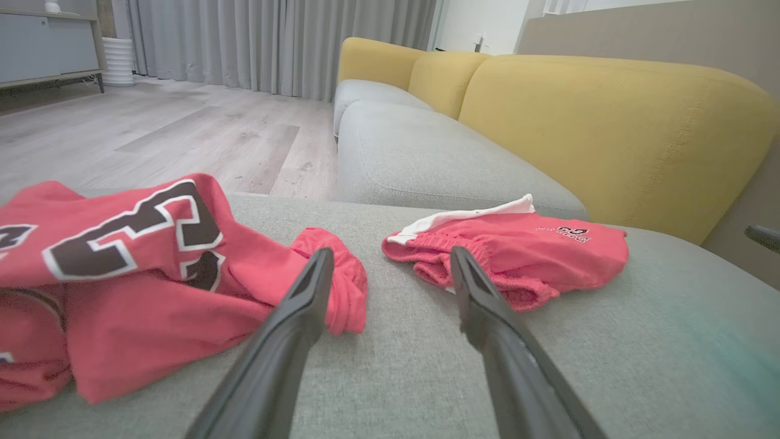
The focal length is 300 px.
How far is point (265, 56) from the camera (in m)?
3.037
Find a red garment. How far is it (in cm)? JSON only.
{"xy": [163, 278], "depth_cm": 14.2}
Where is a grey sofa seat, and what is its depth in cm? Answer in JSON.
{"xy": [418, 162], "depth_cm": 66.0}
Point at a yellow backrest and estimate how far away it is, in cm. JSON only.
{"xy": [648, 133], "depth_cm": 62.8}
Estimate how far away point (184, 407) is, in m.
0.144
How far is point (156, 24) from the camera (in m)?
2.700
